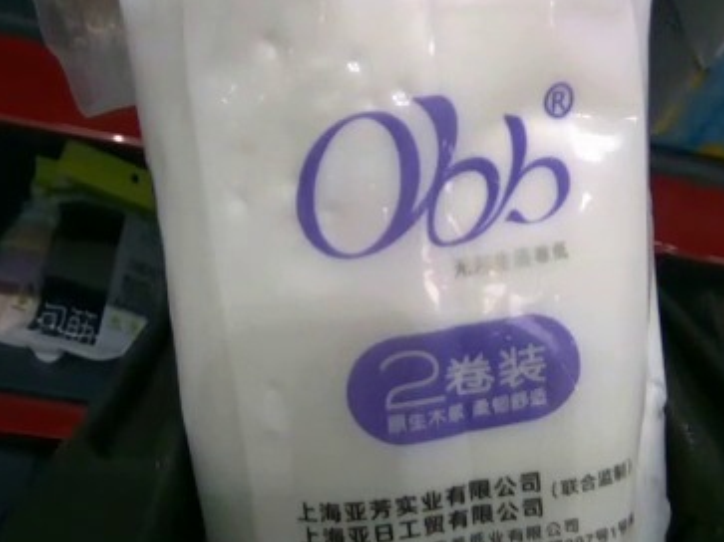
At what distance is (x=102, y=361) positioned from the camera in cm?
62.7

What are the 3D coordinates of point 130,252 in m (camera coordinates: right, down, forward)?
(-0.236, -0.019, 0.662)

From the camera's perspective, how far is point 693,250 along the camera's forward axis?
0.35 metres

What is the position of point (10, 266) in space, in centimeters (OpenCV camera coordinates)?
(-34.8, -0.5, 64.3)

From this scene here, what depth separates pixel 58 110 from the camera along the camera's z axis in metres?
0.29

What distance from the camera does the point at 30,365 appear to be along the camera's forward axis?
62.2 cm

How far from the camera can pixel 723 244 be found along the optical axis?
1.140 ft

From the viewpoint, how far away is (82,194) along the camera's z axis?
0.68 metres

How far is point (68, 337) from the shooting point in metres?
0.60

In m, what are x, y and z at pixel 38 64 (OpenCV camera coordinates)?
(-0.143, -0.091, 0.288)

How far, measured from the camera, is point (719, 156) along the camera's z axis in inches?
13.45

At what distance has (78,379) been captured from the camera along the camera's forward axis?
2.044ft
